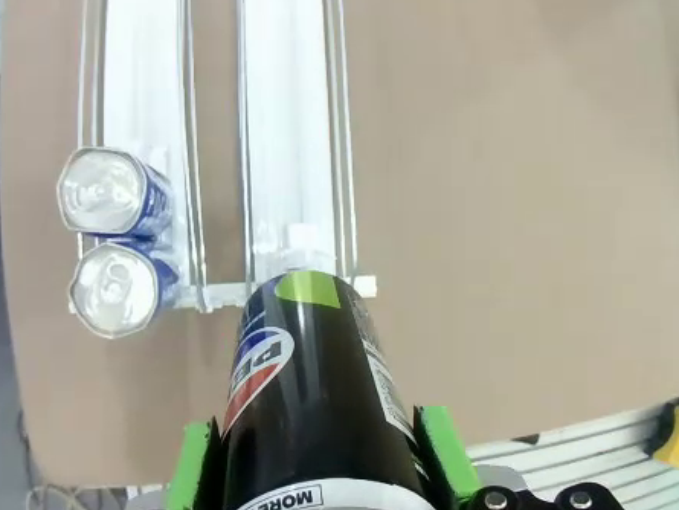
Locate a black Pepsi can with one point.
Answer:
(302,382)

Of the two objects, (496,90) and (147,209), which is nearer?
(147,209)

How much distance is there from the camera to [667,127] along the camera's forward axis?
504 millimetres

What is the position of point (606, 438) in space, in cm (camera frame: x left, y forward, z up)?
(-36.1, 65.6, -24.1)

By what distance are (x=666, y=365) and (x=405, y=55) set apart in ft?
1.353

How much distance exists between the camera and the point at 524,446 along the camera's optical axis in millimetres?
629

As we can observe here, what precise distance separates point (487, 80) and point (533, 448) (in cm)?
44.0

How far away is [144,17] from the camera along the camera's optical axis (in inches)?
16.22

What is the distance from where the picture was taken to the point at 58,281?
411 mm

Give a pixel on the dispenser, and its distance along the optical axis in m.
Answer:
[287, 77], 0.433 m

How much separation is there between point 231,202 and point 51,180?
152mm

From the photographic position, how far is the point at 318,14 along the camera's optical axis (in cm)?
43.6

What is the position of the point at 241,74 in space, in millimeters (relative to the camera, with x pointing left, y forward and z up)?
(77, 426, 146)

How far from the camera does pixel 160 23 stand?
0.414 meters

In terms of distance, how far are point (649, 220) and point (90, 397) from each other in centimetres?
54.9

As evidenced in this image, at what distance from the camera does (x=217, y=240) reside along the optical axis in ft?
1.411

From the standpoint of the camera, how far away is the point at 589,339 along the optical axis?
1.620ft

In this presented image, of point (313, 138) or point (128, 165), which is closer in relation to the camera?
point (128, 165)

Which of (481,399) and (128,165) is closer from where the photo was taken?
(128,165)
